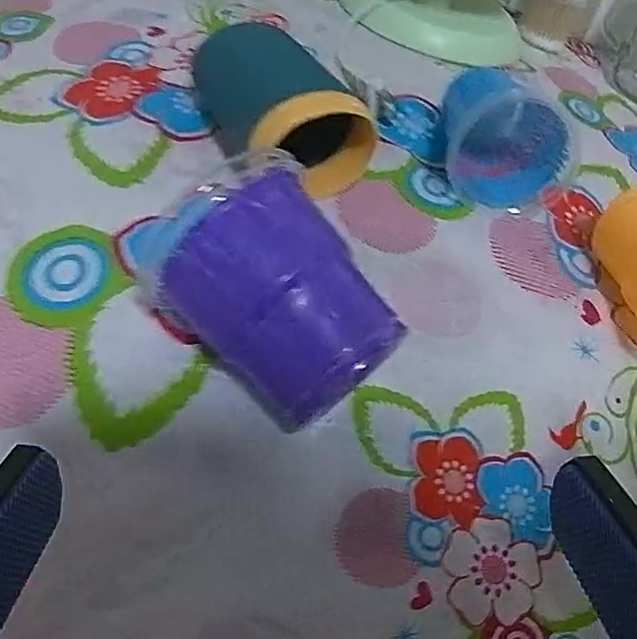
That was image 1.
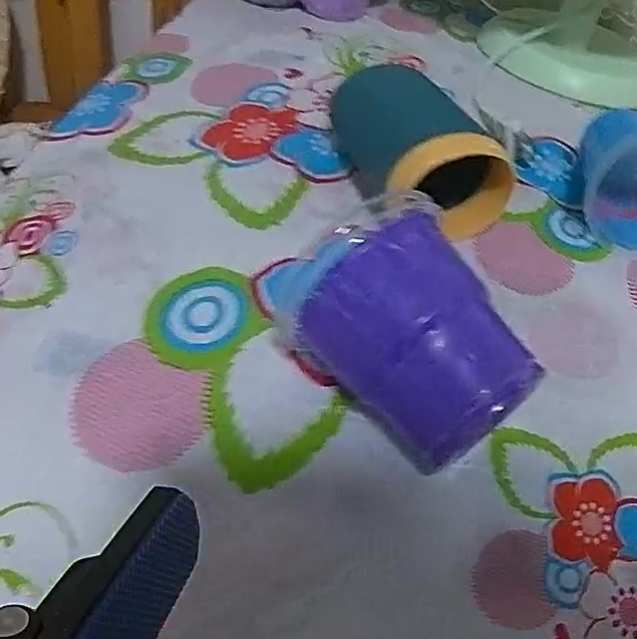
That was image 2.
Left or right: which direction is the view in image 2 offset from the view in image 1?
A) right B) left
B) left
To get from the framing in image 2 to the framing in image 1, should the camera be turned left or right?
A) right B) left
A) right
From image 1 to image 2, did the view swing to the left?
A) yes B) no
A) yes
